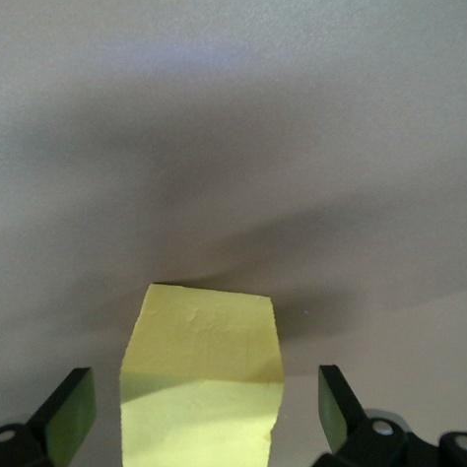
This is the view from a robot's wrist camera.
Measure the gap from the fingertips to the yellow block at pixel (202, 378).
around 0.034 m

